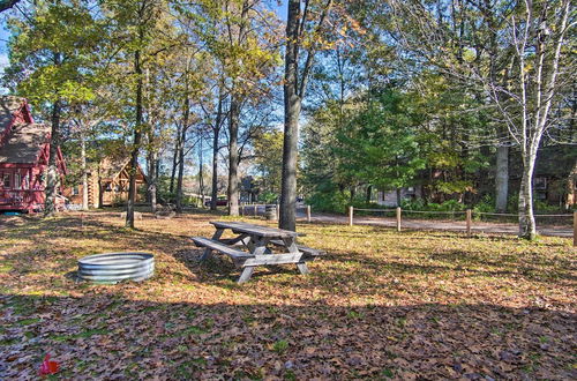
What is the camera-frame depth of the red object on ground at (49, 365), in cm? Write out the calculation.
Edge pixels: (40, 367), (59, 367)
Physical size across the line of sight ≈ 16.8 cm
Apparent size = 59 - 40 = 19 px
Focal length ≈ 330 px
Distance from the camera = focal length · physical size / apparent size = 330 · 16.8 / 19 = 291.8 cm
